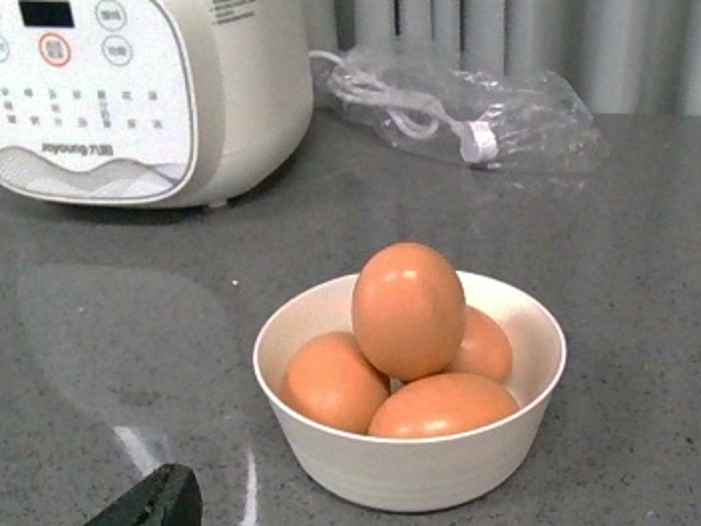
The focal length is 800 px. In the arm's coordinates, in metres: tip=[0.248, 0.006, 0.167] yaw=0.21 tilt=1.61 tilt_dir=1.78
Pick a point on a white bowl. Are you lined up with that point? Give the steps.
White bowl: at (375, 473)
Where the gripper would land if lowered vertically: below the picture
Offset right in the picture ≈ -0.032 m
Offset up in the picture ≈ 0.136 m
Picture right, in the arm's axes = (cos(yaw), sin(yaw)) = (cos(0.21), sin(0.21)) = (0.978, 0.208)
Picture up, in the arm's axes = (-sin(yaw), cos(yaw)) = (-0.208, 0.978)
Move = offset right × picture right + offset up × picture up = -0.032 × (0.978, 0.208) + 0.136 × (-0.208, 0.978) = (-0.060, 0.126) m
Goal = tip + move = (0.248, 0.006) + (-0.060, 0.126) = (0.188, 0.132) m
Length of the move = √((-0.060)² + 0.126²) = 0.140 m
Lined up (within 0.02 m)? 0.140 ≥ 0.02, so no
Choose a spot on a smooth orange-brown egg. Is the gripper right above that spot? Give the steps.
Smooth orange-brown egg: at (331, 383)
Where the gripper would land if lowered vertically: below the picture
Offset right in the picture ≈ -0.050 m
Offset up in the picture ≈ 0.171 m
Picture right, in the arm's axes = (cos(yaw), sin(yaw)) = (cos(0.21), sin(0.21)) = (0.978, 0.208)
Picture up, in the arm's axes = (-sin(yaw), cos(yaw)) = (-0.208, 0.978)
Move = offset right × picture right + offset up × picture up = -0.050 × (0.978, 0.208) + 0.171 × (-0.208, 0.978) = (-0.084, 0.157) m
Goal = tip + move = (0.248, 0.006) + (-0.084, 0.157) = (0.164, 0.163) m
Length of the move = √((-0.084)² + 0.157²) = 0.178 m
Lined up (within 0.02 m)? 0.178 ≥ 0.02, so no
